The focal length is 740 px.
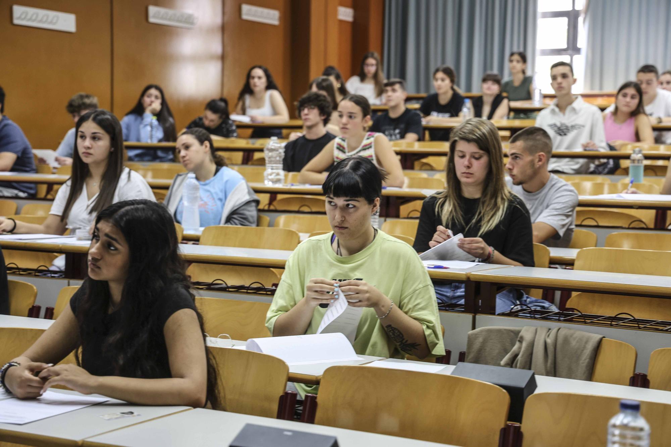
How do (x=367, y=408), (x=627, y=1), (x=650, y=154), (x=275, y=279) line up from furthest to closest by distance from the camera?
(x=627, y=1), (x=650, y=154), (x=275, y=279), (x=367, y=408)

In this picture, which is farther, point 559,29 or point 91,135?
point 559,29

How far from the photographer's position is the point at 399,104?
693 cm

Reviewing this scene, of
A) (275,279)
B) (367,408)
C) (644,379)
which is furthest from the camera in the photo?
(275,279)

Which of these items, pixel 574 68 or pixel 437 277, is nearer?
pixel 437 277

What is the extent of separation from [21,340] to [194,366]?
2.17ft

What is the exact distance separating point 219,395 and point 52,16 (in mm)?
7016

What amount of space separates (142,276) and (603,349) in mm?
1297

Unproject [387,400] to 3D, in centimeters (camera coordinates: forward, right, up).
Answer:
(167, 12, -40)

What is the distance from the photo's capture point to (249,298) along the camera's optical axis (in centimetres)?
304

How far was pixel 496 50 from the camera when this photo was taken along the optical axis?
1194 cm

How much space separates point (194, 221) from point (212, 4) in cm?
624

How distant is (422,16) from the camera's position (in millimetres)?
12367

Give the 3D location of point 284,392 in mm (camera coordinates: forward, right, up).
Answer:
(1802, -125, -412)

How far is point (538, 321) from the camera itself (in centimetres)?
258

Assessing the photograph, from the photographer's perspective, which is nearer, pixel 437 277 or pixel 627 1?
pixel 437 277

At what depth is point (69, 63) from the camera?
26.3 ft

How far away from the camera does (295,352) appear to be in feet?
6.77

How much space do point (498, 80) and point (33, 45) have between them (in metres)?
5.05

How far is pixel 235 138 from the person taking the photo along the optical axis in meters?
7.48

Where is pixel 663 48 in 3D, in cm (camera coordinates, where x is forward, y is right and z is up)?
(1122, 497, 265)

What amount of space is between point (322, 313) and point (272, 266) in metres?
0.75

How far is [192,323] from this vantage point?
174 centimetres
